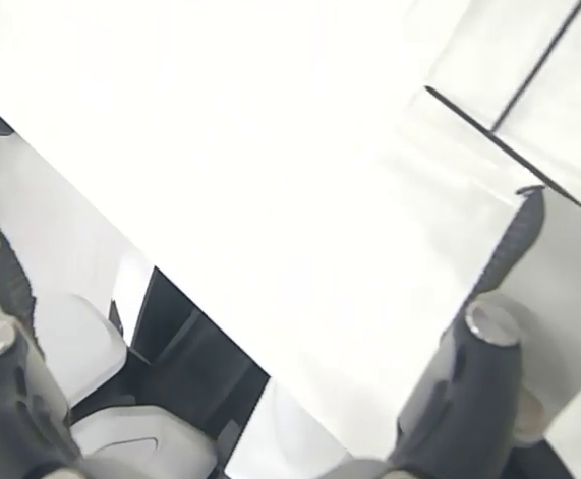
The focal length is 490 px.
the surface at 341,223 vs the surface at 482,352 depth delta (cm): 16
the surface at 23,236 vs the surface at 199,448 depth delta (cm): 134
the surface at 268,189 vs the surface at 424,198 depth delta (cm): 5
range the surface at 268,189 to the surface at 199,448 (cm): 69
